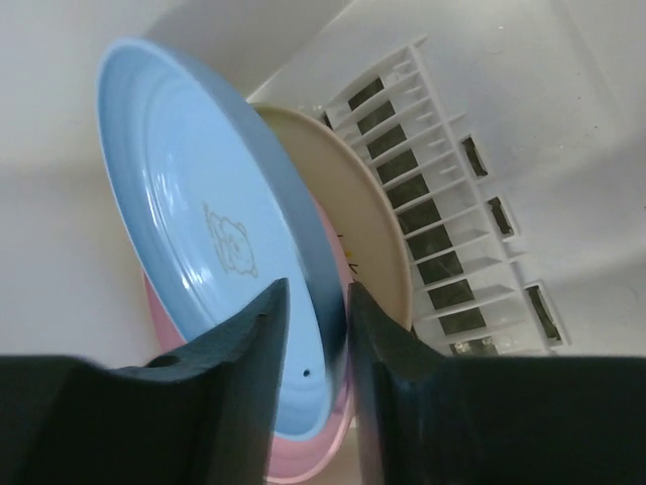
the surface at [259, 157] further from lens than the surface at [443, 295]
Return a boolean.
False
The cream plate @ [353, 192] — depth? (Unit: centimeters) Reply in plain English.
The estimated depth of the cream plate @ [353, 192] from the camera is 20.6 cm.
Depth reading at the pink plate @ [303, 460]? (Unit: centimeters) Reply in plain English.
The pink plate @ [303, 460] lies at roughly 20.6 cm from the camera.
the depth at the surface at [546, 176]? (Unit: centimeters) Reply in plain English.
The surface at [546, 176] has a depth from the camera of 17.7 cm.
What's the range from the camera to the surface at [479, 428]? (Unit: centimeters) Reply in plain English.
The surface at [479, 428] is at a depth of 3.1 cm.
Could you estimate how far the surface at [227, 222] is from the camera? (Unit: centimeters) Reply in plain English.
The camera is separated from the surface at [227, 222] by 20.0 cm.
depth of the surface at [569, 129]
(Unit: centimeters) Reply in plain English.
The distance from the camera to the surface at [569, 129] is 16.9 cm.
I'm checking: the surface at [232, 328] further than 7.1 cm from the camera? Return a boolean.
True
